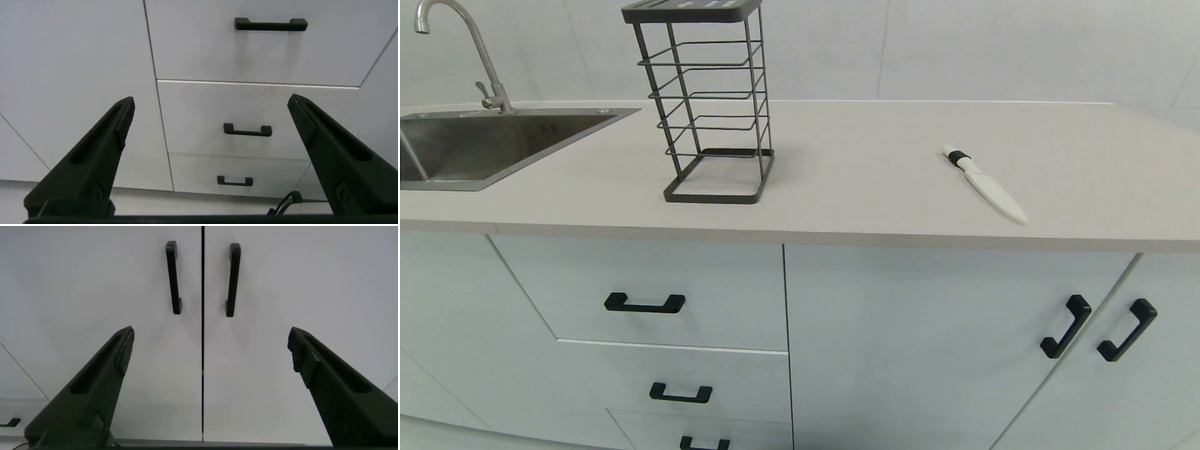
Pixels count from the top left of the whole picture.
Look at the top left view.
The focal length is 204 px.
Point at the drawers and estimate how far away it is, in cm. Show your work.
Position in the image: (186, 50)
Edge pixels: (152, 43), (386, 43)
Apparent size = 386 - 152 = 234 px
Physical size: about 36.7 cm
Distance = focal length * physical size / apparent size = 204 * 36.7 / 234 = 32.0 cm
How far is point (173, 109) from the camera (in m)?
0.42
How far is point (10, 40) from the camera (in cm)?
33.9
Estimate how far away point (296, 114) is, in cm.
11.9
